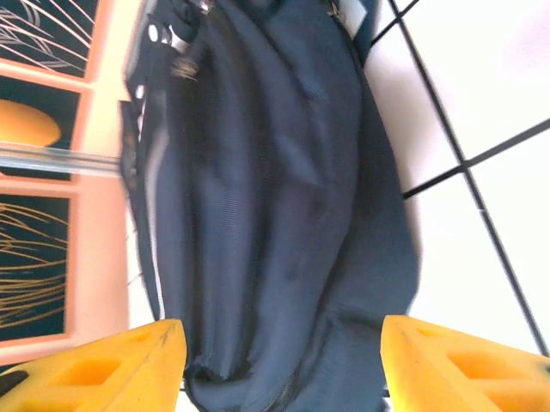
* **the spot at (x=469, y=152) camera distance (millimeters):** 161
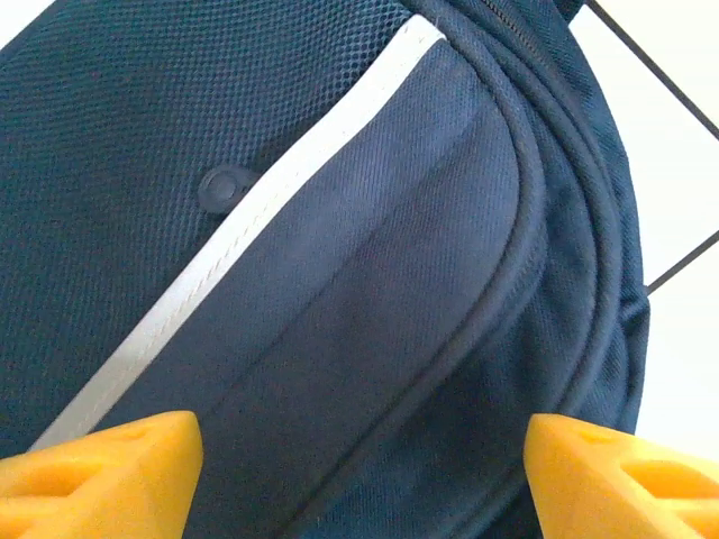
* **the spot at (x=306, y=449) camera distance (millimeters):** 106
